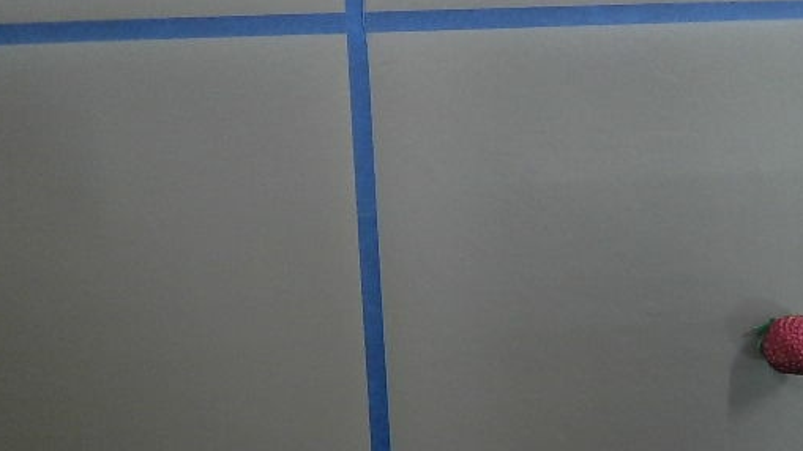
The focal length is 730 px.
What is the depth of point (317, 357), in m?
0.36
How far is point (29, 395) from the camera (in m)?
0.35
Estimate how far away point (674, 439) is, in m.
0.38
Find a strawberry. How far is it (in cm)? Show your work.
Location: (794, 339)
Edges: (793, 316), (793, 374)
Span in the image = 374 - 316 = 58 px
Physical span ≈ 2.9 cm
Depth = focal length · physical span / span in the image = 730 · 2.9 / 58 = 36.5 cm
